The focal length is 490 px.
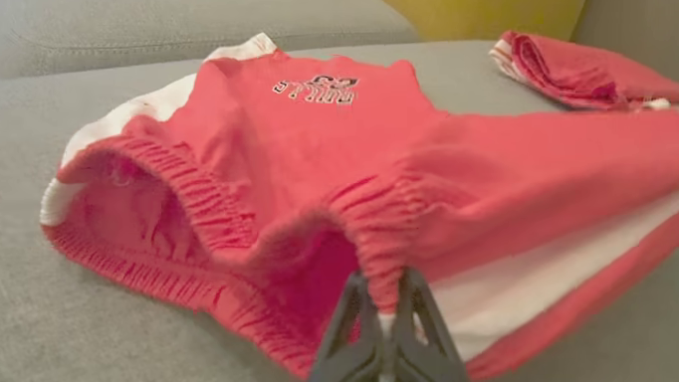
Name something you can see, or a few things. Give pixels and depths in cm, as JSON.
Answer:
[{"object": "elastic waistband", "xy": [196, 192], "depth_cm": 17.1}]

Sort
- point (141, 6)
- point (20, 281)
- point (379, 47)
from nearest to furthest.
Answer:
point (20, 281)
point (379, 47)
point (141, 6)

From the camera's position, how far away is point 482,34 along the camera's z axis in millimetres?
794

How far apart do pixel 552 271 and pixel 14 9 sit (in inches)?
25.45

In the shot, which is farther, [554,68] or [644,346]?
[554,68]

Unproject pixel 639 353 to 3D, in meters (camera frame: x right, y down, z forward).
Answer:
(0.140, 0.075, 0.208)

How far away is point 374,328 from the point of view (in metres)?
0.084

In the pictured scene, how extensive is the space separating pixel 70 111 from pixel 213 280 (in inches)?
7.24

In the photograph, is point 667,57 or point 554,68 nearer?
point 554,68

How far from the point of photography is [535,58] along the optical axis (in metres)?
0.449

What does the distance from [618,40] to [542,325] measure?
0.928 m

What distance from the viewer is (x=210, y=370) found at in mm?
170

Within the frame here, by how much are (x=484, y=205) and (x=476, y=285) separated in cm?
2.1

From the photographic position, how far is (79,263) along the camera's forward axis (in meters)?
0.201

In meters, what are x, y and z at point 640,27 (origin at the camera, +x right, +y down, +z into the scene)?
(0.530, -0.290, 0.840)

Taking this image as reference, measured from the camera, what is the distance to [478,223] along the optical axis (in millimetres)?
116

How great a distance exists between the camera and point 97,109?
1.026 ft

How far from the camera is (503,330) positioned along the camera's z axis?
11.6 cm
